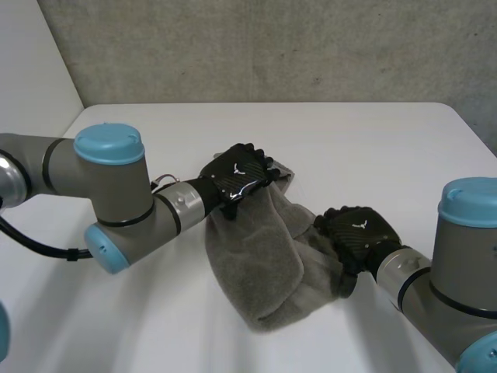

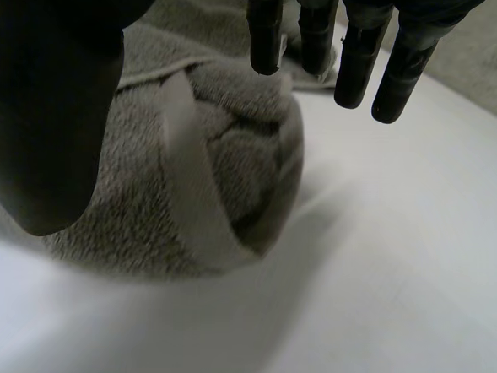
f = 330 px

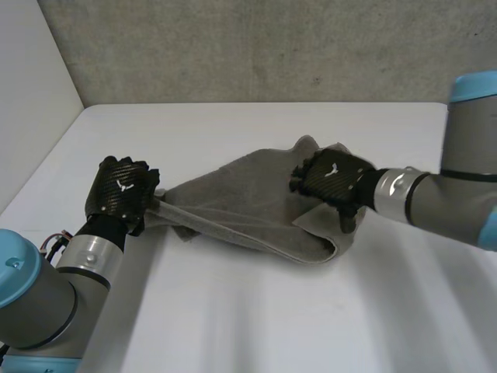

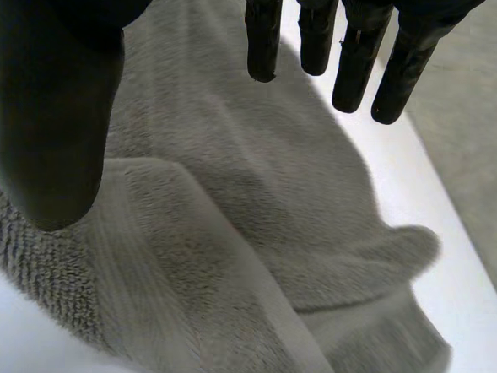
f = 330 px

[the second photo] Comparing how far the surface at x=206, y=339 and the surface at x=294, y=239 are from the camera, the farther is the surface at x=294, y=239.
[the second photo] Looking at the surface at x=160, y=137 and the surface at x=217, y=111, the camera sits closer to the surface at x=160, y=137.
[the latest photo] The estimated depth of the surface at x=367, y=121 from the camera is 54 centimetres.
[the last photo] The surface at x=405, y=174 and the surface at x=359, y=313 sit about 31 centimetres from each other.
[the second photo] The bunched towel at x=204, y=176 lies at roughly 13 centimetres from the camera.
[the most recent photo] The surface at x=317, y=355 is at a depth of 23 centimetres.
